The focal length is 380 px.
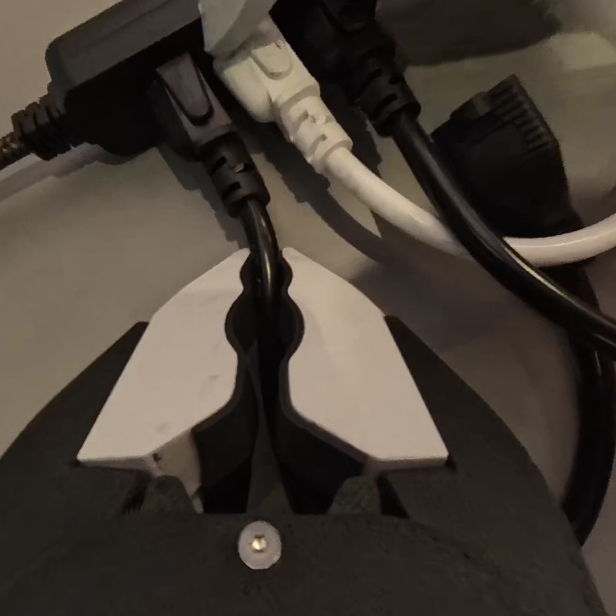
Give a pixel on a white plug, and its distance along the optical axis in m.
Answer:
(280,84), 0.113 m

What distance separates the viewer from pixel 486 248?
0.355 ft

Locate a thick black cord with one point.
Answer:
(528, 298)

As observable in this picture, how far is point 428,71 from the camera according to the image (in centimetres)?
14.8

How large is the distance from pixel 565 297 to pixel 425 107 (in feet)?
0.29

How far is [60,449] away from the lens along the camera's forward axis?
0.06 meters

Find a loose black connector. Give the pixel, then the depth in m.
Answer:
(504, 147), 0.119 m

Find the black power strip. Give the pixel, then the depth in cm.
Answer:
(123, 35), 10.8 cm

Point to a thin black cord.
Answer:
[260, 235]

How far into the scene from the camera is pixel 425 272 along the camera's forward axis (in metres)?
0.15

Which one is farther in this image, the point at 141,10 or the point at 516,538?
the point at 141,10

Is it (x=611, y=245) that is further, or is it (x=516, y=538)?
(x=611, y=245)

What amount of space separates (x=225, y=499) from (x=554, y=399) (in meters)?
0.12

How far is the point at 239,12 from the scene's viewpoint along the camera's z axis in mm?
98

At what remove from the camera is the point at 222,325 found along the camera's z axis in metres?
0.09

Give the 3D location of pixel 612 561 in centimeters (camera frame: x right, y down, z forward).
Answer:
(9.9, 8.2, 14.2)

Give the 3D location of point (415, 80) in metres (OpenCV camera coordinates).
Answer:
(0.042, -0.091, 0.148)

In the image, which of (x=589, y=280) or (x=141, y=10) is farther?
(x=589, y=280)

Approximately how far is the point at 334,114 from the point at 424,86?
37 mm

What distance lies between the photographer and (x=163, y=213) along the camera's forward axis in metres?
0.15

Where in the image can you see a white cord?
(552, 245)

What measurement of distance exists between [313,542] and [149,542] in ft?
0.07

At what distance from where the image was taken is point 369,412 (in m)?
0.07
